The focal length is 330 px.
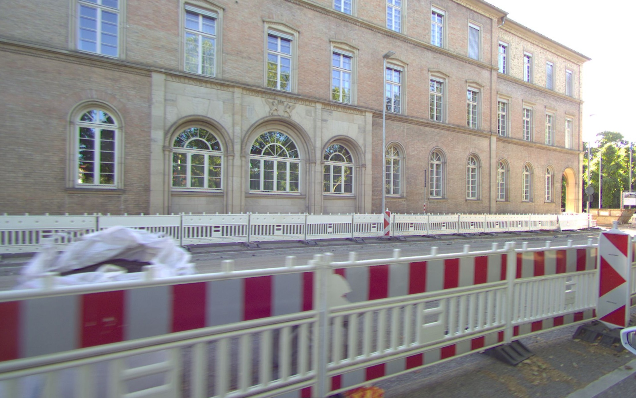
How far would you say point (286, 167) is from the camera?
14.7 meters

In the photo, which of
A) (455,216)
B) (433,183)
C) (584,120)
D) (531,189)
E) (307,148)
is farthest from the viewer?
(584,120)

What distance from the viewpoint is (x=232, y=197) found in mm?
12928

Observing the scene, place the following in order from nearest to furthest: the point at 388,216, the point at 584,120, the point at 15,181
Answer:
the point at 15,181
the point at 388,216
the point at 584,120

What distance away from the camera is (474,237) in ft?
52.6

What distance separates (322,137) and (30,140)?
33.9ft

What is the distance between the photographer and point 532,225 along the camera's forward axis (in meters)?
20.1

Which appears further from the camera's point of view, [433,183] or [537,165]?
[537,165]

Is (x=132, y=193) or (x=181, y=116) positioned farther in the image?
(x=181, y=116)

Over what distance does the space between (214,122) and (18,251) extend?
6966 millimetres

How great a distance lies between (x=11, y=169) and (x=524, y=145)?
28.1m

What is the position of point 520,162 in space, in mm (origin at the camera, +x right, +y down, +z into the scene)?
(14515, -2702, 23656)

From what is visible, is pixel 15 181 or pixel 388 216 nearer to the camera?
pixel 15 181

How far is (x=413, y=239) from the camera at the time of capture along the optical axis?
46.3 feet

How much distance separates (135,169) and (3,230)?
3.95m

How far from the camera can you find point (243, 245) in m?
10.7

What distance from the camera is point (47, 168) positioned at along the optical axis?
10.2 m

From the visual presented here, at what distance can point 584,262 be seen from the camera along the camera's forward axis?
4.01 meters

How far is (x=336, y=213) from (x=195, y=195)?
5537 mm

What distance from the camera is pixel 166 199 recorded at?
12.0m

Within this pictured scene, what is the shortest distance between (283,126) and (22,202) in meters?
9.28

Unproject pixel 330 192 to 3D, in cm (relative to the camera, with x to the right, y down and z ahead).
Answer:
(50, -41, 1587)

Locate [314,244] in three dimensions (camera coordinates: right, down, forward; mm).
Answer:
(-214, 1490, 11644)
